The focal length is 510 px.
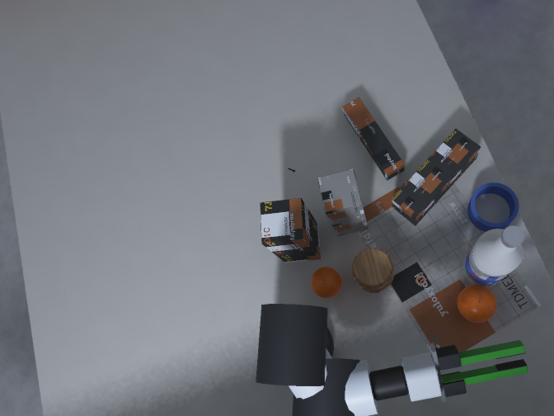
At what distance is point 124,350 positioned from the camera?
1128 mm

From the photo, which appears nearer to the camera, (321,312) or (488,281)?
(321,312)

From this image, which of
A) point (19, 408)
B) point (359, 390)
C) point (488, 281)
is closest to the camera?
point (359, 390)

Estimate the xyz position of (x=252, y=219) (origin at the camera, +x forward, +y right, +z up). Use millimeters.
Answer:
(1142, -54, -25)

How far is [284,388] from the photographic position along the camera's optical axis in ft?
3.369

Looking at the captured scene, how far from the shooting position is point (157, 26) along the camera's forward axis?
4.429 ft

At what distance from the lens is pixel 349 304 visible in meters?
1.042

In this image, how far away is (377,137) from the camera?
1083 mm

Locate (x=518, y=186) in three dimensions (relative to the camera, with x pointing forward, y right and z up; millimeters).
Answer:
(1900, 925, 81)

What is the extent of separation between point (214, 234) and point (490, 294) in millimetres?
592

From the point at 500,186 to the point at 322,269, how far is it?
0.391 metres

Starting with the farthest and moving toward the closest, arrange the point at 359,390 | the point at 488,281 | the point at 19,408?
the point at 19,408 → the point at 488,281 → the point at 359,390

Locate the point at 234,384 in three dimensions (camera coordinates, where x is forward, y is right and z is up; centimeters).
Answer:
(105.3, -8.6, -36.0)

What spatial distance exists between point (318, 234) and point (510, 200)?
0.398 metres

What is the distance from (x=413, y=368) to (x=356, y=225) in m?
0.371

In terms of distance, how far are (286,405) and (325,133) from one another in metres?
0.588

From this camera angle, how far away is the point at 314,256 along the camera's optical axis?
104.4cm

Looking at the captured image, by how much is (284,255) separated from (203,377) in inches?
12.24

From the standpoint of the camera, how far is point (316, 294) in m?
1.025

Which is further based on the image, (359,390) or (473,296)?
(473,296)

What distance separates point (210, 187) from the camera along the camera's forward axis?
3.896 feet

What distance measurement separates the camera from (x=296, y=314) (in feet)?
2.302

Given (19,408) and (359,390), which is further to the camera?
(19,408)
